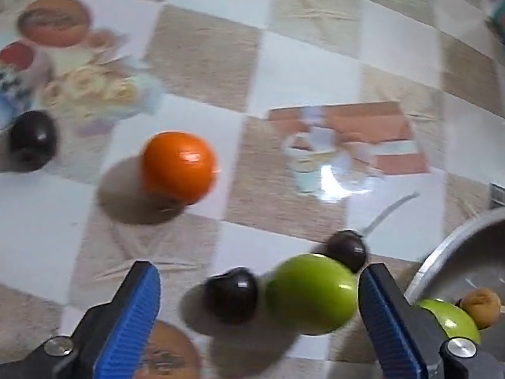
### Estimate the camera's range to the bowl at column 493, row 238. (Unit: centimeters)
Roughly 21.1 cm.

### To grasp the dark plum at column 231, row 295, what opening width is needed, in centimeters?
I'd say 2.6 cm.

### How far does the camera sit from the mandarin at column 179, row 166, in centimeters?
17.1 cm.

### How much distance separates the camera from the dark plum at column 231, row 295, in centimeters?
Close to 17.0 cm.

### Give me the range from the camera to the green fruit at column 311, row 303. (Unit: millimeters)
The green fruit at column 311, row 303 sits about 148 mm away.

